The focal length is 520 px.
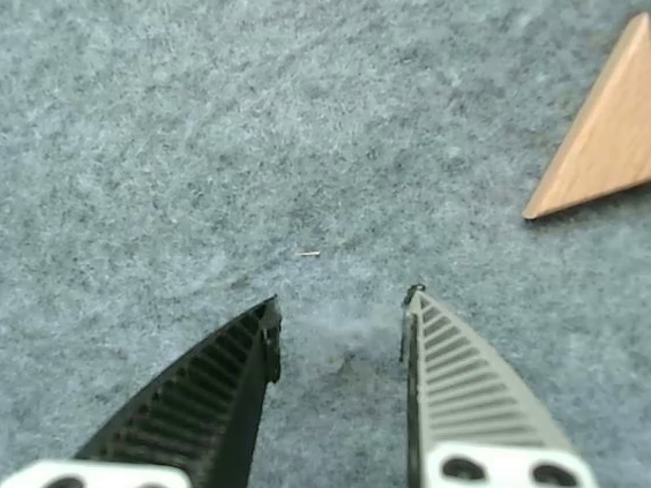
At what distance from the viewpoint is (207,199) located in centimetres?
13.4

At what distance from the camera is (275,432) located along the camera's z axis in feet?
0.465

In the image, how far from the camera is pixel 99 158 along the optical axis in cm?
13.6

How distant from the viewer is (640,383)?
0.128 metres

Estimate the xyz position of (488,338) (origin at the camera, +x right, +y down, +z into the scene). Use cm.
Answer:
(4.0, 2.3, 13.1)

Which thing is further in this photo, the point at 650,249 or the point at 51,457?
the point at 51,457

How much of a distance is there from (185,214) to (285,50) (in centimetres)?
4.9

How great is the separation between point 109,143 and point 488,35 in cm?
9.8

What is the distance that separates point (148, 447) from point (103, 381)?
76mm

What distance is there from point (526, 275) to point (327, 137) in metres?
0.059

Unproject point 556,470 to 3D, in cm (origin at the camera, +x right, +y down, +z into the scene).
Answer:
(3.1, 3.0, 7.2)

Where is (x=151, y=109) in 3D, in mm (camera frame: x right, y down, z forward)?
(-45, -35, 132)

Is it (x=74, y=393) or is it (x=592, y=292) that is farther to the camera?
(x=74, y=393)

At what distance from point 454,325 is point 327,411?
4.9cm

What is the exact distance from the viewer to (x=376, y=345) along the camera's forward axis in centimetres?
13.5

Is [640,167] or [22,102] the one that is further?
[22,102]

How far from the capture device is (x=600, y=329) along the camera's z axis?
12.7cm

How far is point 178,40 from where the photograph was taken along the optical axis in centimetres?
12.9

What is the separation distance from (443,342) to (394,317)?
3.0 centimetres

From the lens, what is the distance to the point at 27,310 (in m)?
0.145

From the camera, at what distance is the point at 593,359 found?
0.128 m
